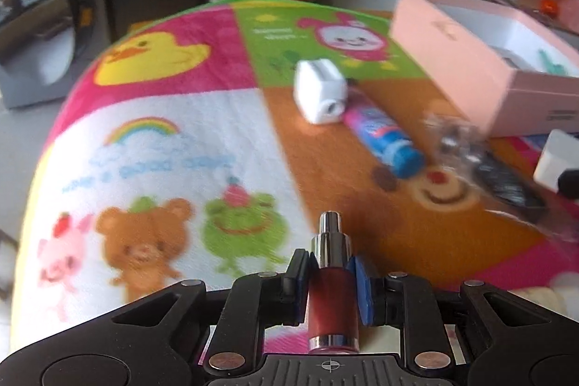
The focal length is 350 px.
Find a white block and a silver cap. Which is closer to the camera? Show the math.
White block: pixel (320, 92), depth: about 22.8 cm
Silver cap: pixel (331, 251), depth: about 13.5 cm
Compare the depths: 13.5 < 22.8
Answer: silver cap
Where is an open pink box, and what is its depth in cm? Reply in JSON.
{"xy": [506, 73], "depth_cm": 23.4}
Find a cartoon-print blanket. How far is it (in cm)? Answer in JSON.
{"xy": [165, 148], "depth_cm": 21.1}
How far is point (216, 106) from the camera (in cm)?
25.2
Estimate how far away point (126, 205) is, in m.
0.173
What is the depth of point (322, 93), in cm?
22.9
